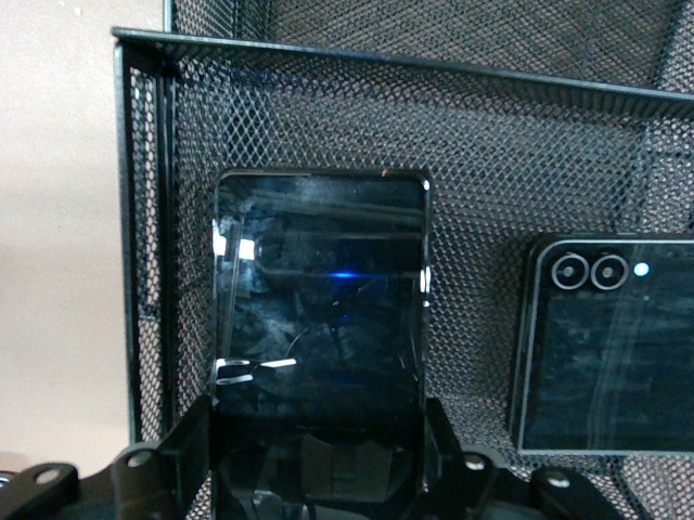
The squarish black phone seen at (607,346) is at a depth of 0.167m.
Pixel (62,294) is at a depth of 0.294m.
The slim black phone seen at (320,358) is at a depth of 0.145m.
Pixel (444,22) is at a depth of 0.250m.
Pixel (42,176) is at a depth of 0.274m.
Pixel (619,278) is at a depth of 0.158m.
